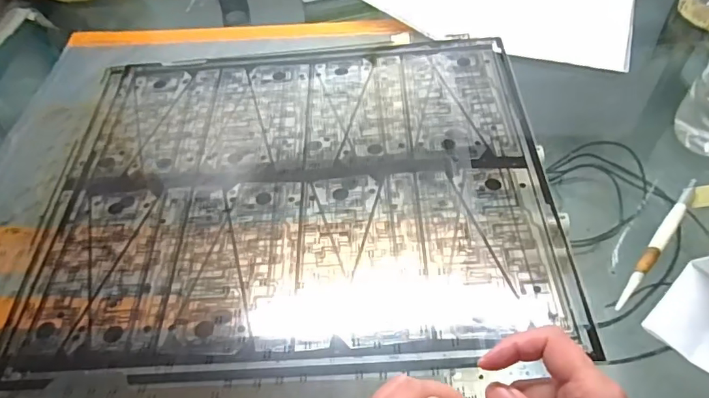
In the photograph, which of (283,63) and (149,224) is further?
(283,63)

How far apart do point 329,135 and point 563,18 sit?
1.019 feet

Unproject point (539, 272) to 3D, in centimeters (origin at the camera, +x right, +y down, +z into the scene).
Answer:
(13.6, 5.5, 35.5)

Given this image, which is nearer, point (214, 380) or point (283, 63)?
point (214, 380)

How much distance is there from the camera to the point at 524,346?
263mm

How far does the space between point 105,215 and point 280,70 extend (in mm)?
232

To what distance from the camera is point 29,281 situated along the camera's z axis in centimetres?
39.0

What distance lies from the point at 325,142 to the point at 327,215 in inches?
3.47

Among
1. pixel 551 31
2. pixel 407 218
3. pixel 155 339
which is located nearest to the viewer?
pixel 155 339

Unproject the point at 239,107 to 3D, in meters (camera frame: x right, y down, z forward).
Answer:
(-0.115, -0.092, 0.502)

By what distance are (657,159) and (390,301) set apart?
558mm

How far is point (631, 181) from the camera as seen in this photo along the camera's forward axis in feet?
1.927

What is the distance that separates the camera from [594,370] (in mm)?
244

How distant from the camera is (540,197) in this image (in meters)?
0.402

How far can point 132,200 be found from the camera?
43.3cm

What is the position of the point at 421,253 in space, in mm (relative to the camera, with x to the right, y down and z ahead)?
(52, 42, 373)

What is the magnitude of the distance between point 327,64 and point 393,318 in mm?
307

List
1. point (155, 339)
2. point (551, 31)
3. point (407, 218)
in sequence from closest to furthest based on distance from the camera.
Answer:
point (155, 339) < point (407, 218) < point (551, 31)

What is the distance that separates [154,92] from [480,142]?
0.342m

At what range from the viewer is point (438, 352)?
1.056 feet

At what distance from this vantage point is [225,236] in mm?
399

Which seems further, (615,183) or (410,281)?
(615,183)

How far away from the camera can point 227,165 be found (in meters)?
0.452
